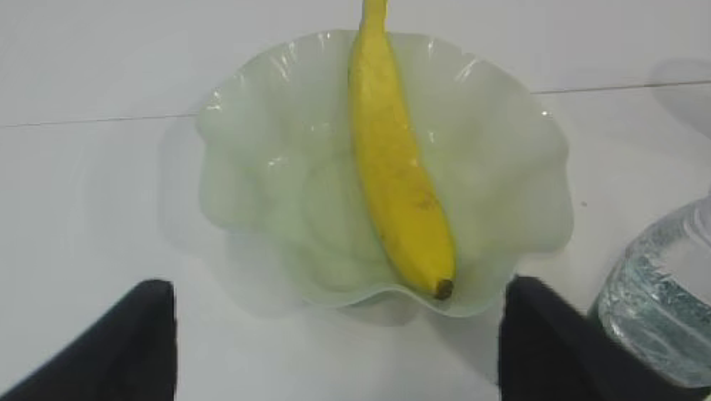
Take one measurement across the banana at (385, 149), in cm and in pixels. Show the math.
Physical size ≈ 4.1 cm
Endpoints: (355, 158), (418, 141)
Size in pixels = √((418 - 355)² + (158 - 141)²) = 65 px
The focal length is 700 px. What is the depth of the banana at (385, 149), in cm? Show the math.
Depth = focal length · physical size / size in pixels = 700 · 4.1 / 65 = 44.2 cm
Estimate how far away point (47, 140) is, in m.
0.464
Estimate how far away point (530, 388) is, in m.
0.103
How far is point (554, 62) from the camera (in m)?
0.558
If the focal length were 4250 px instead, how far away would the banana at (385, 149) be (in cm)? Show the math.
Depth = focal length · physical size / size in pixels = 4250 · 4.1 / 65 = 268.1 cm
